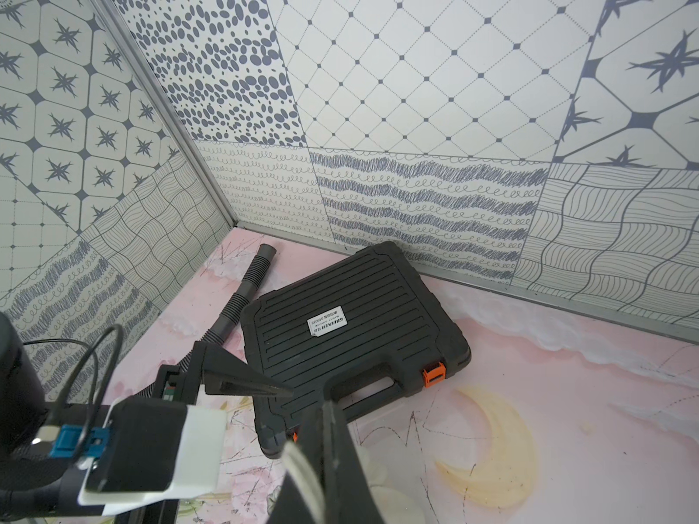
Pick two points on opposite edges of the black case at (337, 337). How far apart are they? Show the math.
Physical span ~ 26.9 cm
Edges: (309, 276), (371, 411)
Span in the image = sqrt((371 - 309)**2 + (411 - 276)**2) = 149 px
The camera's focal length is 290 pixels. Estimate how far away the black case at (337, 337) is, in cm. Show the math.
Distance from the camera = focal length * physical span / span in the image = 290 * 26.9 / 149 = 52.4 cm
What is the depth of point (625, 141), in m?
0.35
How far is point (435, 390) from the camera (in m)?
0.51
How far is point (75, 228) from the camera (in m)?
0.64
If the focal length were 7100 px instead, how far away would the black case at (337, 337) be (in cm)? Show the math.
Distance from the camera = focal length * physical span / span in the image = 7100 * 26.9 / 149 = 1281.8 cm
